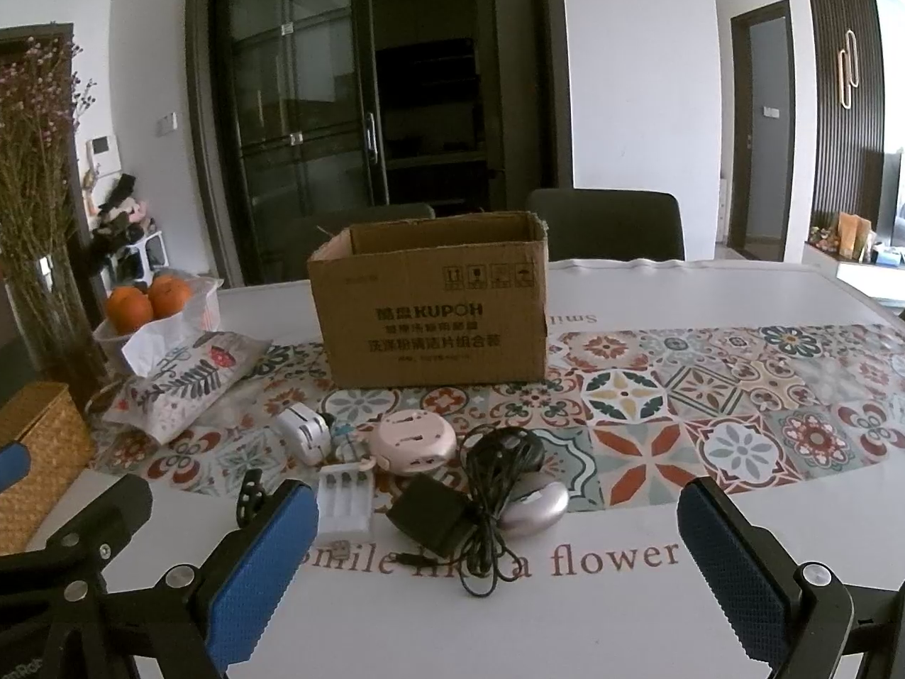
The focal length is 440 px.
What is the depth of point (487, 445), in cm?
34.1
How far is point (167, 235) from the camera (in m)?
1.575
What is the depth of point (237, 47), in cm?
127.7
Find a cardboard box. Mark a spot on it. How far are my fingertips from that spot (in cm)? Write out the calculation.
Where the fingertips would meet: pixel (499, 477), depth: about 12.9 cm
Cardboard box: pixel (416, 301), depth: about 39.8 cm
Ahead = object depth - fingertip depth = 39.8 - 12.9 = 26.9 cm
Right of the fingertips: about -7.4 cm
Down from the fingertips: about -8.7 cm
Total distance = sqrt(ahead^2 + right^2 + down^2) = sqrt(26.9^2 + (-7.4)^2 + (-8.7)^2) = 29.2 cm
